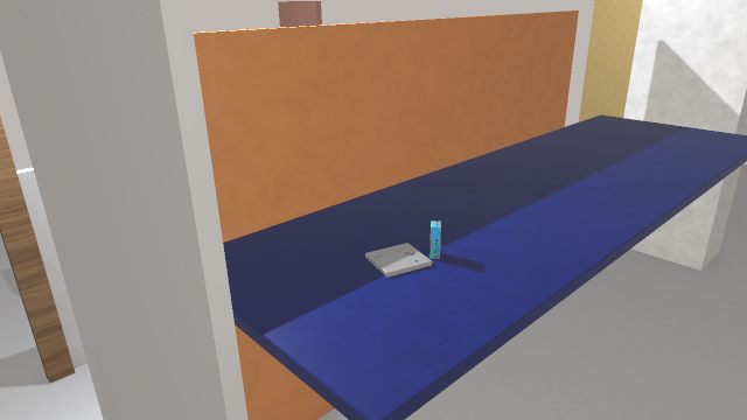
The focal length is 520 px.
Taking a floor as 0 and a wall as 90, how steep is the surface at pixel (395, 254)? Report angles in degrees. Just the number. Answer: 0
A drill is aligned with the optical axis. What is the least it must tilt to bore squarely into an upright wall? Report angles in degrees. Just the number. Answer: 22
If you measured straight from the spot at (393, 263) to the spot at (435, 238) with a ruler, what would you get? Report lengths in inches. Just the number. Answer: 4
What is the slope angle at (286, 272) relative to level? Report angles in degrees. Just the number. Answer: 0
